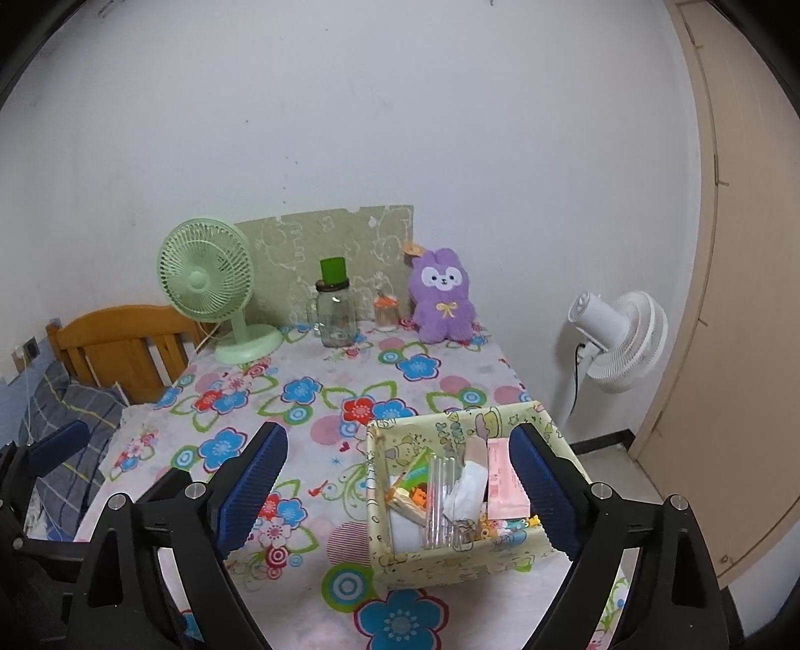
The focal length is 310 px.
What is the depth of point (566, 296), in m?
0.786
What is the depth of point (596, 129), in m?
0.555
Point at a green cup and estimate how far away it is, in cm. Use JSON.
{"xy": [334, 273], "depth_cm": 59.1}
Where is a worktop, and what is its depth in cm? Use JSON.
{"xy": [320, 400], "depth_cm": 49.4}
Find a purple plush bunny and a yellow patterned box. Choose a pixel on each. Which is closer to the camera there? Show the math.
Purple plush bunny: pixel (443, 300), depth ~ 63.7 cm
Yellow patterned box: pixel (450, 555), depth ~ 17.9 cm
Compare the depths: 17.9 < 63.7
Answer: yellow patterned box
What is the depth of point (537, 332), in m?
0.833
